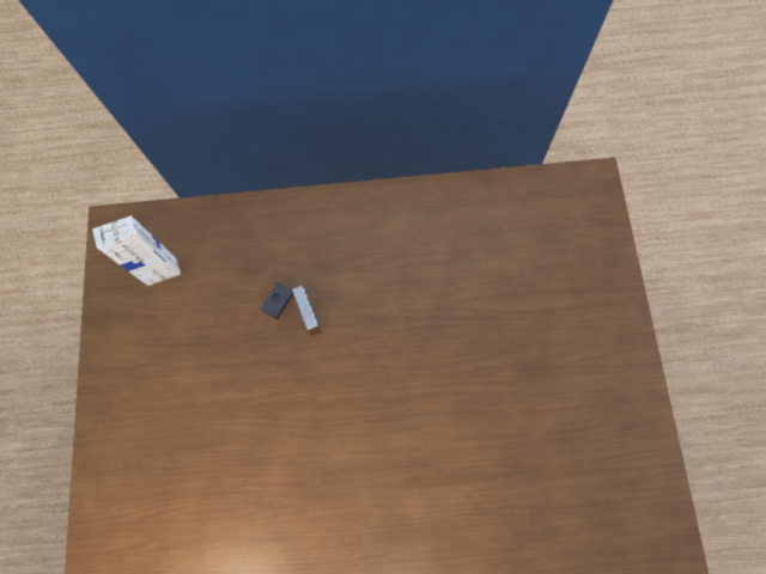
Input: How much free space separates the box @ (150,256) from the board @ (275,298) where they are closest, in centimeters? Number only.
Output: 18
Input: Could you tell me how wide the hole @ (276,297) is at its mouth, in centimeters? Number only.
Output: 2
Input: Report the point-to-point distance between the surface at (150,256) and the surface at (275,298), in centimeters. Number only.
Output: 23
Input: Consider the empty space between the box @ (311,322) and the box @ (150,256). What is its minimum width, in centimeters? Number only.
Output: 23
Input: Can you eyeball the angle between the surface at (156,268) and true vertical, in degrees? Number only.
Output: 0
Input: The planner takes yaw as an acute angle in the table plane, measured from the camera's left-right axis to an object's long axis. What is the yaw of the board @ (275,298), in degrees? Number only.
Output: 60
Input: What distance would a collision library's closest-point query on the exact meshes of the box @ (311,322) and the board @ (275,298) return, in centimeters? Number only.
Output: 1
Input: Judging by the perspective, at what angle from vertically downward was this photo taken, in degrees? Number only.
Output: 17
